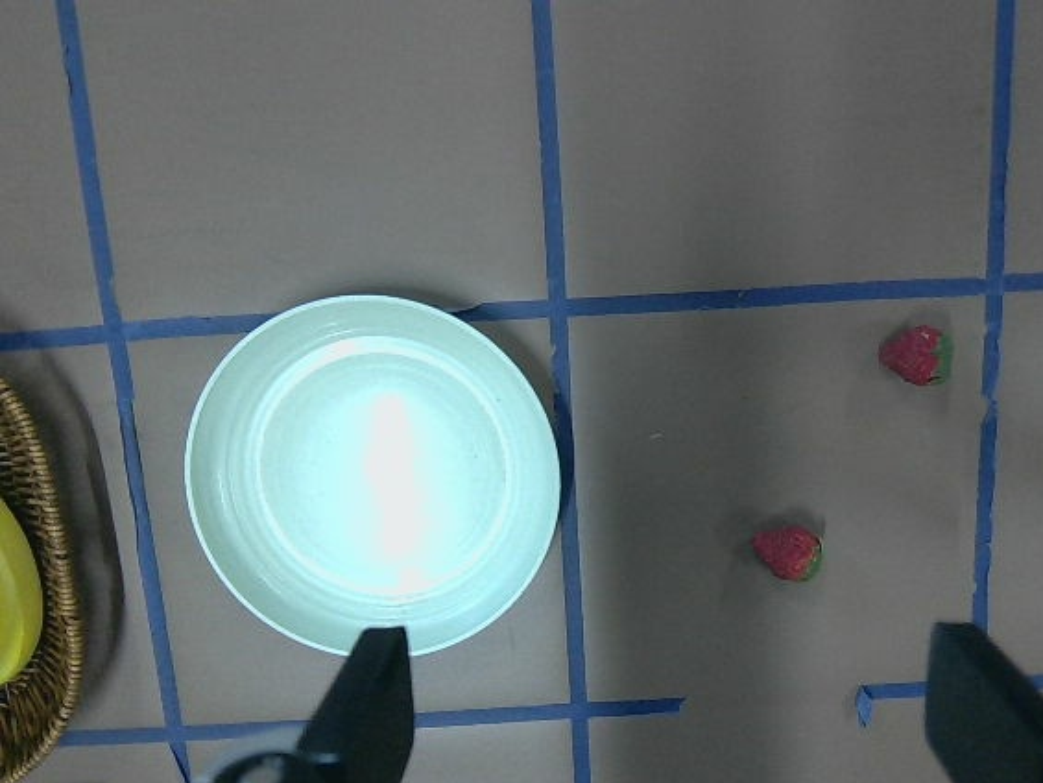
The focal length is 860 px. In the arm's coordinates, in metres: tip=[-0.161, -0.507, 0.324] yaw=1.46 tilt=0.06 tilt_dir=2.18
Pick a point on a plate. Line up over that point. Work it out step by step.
Plate: at (371, 457)
Spot straight below the gripper: (612, 414)
Error right in the picture ≈ -0.133 m
Error up in the picture ≈ -0.021 m
Picture right, in the arm's axes = (cos(yaw), sin(yaw)) = (cos(1.46), sin(1.46)) = (0.111, 0.994)
Picture up, in the arm's axes = (-sin(yaw), cos(yaw)) = (-0.994, 0.111)
Move = error right · picture right + error up · picture up = -0.133 · (0.111, 0.994) + (-0.021) · (-0.994, 0.111) = (0.006, -0.135) m
Target = tip + move = (-0.161, -0.507) + (0.006, -0.135) = (-0.155, -0.642) m
Distance to move = √(0.006² + (-0.135)²) = 0.135 m
Lined up to begin with (within 0.02 m)? 0.135 ≥ 0.02, so no
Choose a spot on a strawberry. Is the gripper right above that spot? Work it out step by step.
Strawberry: at (916, 351)
Spot straight below the gripper: (612, 414)
Error right in the picture ≈ 0.157 m
Error up in the picture ≈ 0.034 m
Picture right, in the arm's axes = (cos(yaw), sin(yaw)) = (cos(1.46), sin(1.46)) = (0.111, 0.994)
Picture up, in the arm's axes = (-sin(yaw), cos(yaw)) = (-0.994, 0.111)
Move = error right · picture right + error up · picture up = 0.157 · (0.111, 0.994) + 0.034 · (-0.994, 0.111) = (-0.016, 0.160) m
Target = tip + move = (-0.161, -0.507) + (-0.016, 0.160) = (-0.177, -0.347) m
Distance to move = √((-0.016)² + 0.160²) = 0.161 m
Lined up (within 0.02 m)? 0.161 ≥ 0.02, so no
